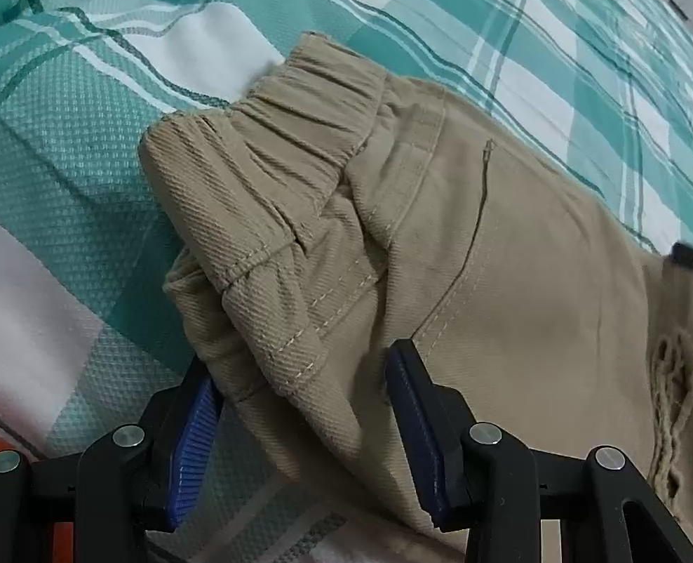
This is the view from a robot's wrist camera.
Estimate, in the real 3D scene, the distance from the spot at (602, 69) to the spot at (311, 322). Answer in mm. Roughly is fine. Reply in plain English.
About 473mm.
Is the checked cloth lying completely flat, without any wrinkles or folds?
No, it is wrinkled.
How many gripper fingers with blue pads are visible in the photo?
There are two gripper fingers with blue pads.
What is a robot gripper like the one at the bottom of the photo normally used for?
It is used for grasping and moving objects.
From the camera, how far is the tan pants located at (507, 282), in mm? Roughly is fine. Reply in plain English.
Depth: 154mm.
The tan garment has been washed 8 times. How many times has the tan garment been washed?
8 times
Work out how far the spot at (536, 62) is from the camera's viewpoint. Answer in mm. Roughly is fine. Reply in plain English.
The depth is 314mm.
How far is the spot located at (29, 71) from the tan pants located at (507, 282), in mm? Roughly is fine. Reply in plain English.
Roughly 189mm.
